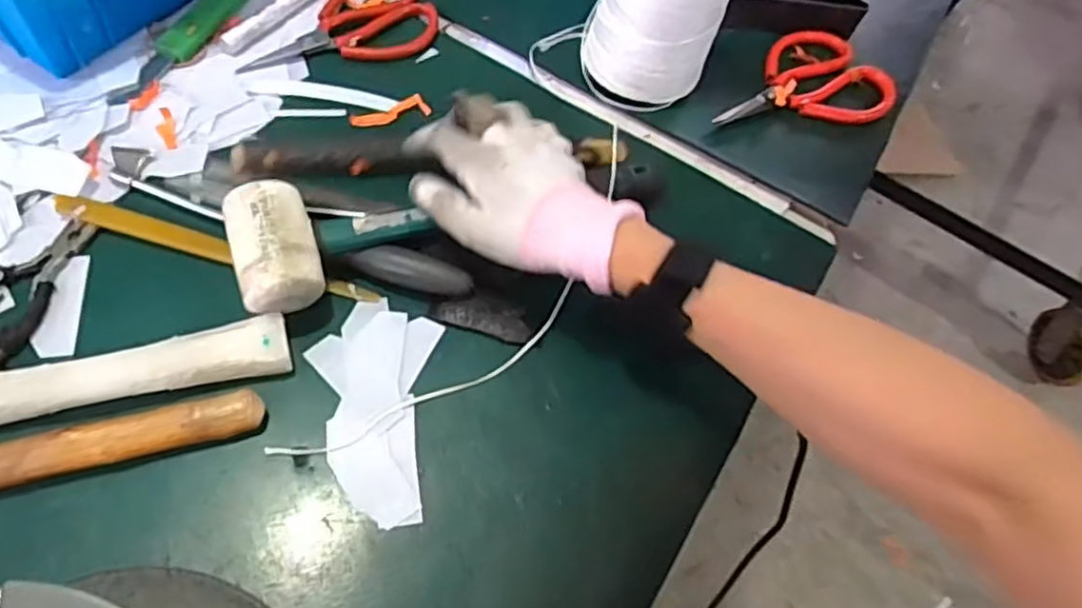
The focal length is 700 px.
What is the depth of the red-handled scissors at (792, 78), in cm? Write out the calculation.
Edges: (717, 116), (886, 115)
Physical span parallel to the image plane ≈ 13.3 cm
Span in the image = √((886 − 717)² + (116 − 115)²) = 169 px
Depth = focal length × physical span ÷ span in the image = 700 × 13.3 ÷ 169 = 55.1 cm
